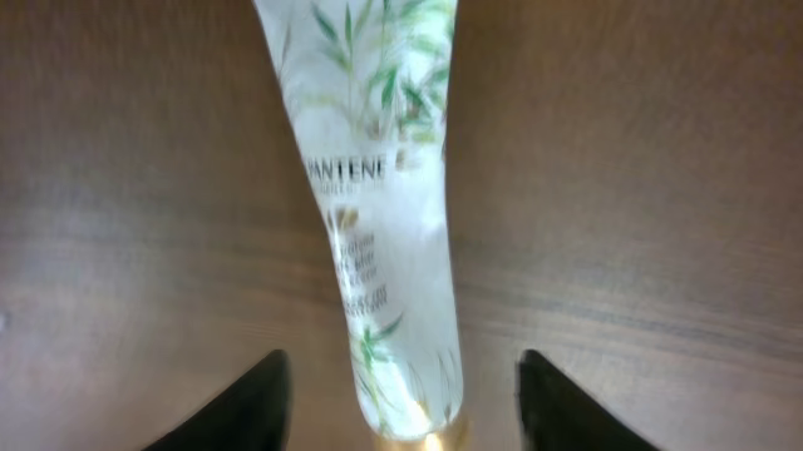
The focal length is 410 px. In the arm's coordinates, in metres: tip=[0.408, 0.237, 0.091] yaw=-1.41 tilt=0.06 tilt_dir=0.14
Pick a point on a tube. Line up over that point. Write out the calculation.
Tube: pixel (360, 50)
Where the gripper would land: (397, 301)
Offset right in the picture ≈ -0.011 m
Offset up in the picture ≈ 0.071 m
Picture right, in the arm's axes = (cos(yaw), sin(yaw)) = (cos(-1.41), sin(-1.41)) = (0.160, -0.987)
Picture up, in the arm's axes = (-sin(yaw), cos(yaw)) = (0.987, 0.160)
Move = offset right * picture right + offset up * picture up = -0.011 * (0.160, -0.987) + 0.071 * (0.987, 0.160) = (0.068, 0.022) m
Goal = tip + move = (0.408, 0.237) + (0.068, 0.022) = (0.476, 0.259) m
Length of the move = sqrt(0.068^2 + 0.022^2) = 0.071 m
Lined up already (within 0.02 m)? 0.071 >= 0.02, so no
